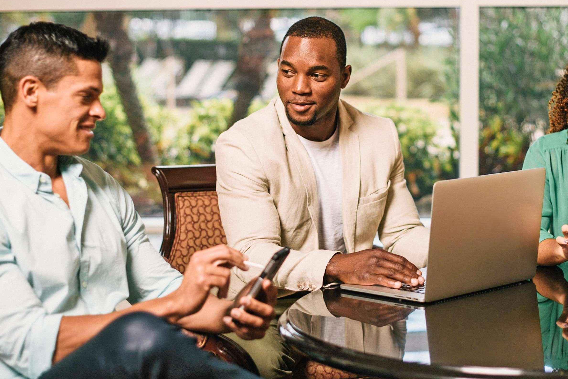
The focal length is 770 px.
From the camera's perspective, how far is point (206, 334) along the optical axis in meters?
1.78

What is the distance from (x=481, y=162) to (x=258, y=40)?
1.17 metres

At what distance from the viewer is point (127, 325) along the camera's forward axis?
138 centimetres

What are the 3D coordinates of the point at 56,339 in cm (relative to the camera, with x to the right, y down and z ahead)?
(-43, 29, 150)

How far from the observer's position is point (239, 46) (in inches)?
140

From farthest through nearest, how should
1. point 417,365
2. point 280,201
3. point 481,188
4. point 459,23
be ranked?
point 459,23 > point 280,201 > point 481,188 > point 417,365

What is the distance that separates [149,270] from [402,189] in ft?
2.98

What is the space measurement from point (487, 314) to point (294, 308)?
16.3 inches

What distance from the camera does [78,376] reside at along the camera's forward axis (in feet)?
4.58

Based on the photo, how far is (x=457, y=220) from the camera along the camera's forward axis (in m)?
1.59

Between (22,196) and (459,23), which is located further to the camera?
(459,23)

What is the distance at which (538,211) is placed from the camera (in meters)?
1.81

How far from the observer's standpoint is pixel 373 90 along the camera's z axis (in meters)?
3.56

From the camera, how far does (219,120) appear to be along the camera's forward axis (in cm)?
363

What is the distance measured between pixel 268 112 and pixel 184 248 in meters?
0.55

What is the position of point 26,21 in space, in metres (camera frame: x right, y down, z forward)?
(-1.16, -0.76, 3.55)

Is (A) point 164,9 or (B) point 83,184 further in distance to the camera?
(A) point 164,9

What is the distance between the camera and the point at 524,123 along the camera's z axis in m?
3.50

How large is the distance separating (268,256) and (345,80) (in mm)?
633

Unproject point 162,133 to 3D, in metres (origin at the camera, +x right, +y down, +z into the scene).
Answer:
(-0.57, -0.26, 3.64)

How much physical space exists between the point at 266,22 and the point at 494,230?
2.07m

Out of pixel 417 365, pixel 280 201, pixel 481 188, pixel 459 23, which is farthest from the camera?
pixel 459 23

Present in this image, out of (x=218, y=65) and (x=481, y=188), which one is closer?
(x=481, y=188)
